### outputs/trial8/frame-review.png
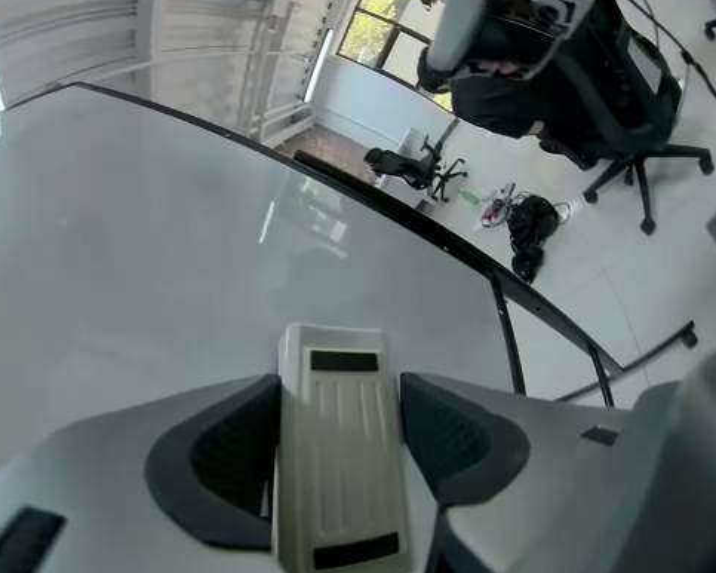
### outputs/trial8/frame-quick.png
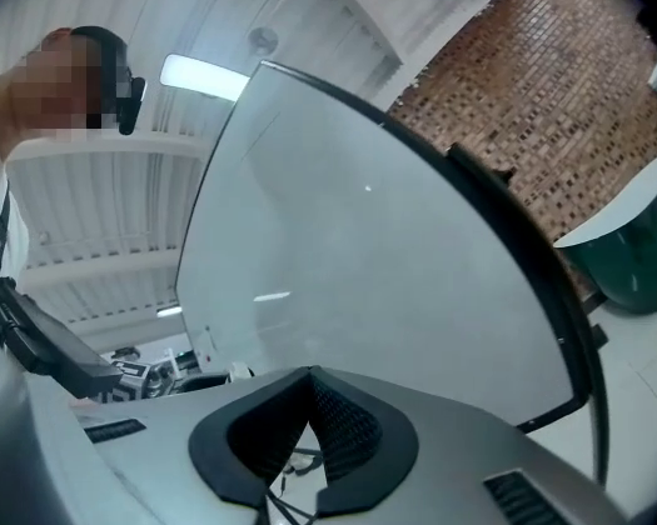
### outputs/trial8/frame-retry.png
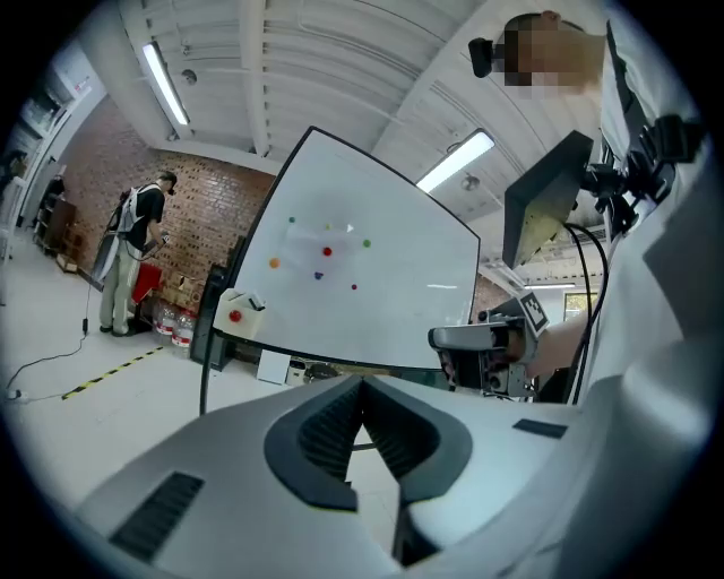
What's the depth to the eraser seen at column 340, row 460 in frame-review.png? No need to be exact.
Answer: 78mm
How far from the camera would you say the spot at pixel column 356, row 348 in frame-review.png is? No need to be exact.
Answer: 100mm
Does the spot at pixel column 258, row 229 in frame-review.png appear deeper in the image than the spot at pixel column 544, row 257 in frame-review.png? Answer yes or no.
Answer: no
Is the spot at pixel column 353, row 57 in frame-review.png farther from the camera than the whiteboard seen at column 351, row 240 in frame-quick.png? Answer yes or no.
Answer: yes
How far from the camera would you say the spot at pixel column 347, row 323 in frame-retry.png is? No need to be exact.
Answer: 652mm
